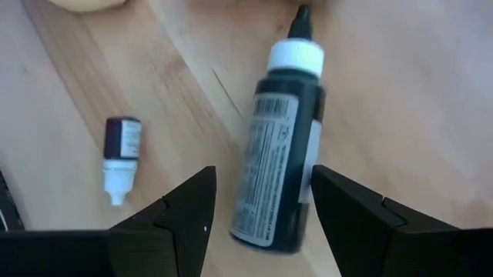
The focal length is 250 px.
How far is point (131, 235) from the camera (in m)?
0.042
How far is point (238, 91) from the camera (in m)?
0.148
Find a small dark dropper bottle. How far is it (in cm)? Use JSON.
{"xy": [119, 155], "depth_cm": 13.5}
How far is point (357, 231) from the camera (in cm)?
7.3
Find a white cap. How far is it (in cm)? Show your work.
Pixel: (296, 57)
Opposite edges: (270, 52), (323, 60)
Size in the image = sqrt((323 - 270)**2 + (60 - 52)**2) = 54 px
True size ~ 2.6 cm
Distance from the camera = focal length * true size / size in the image = 250 * 2.6 / 54 = 12.0 cm
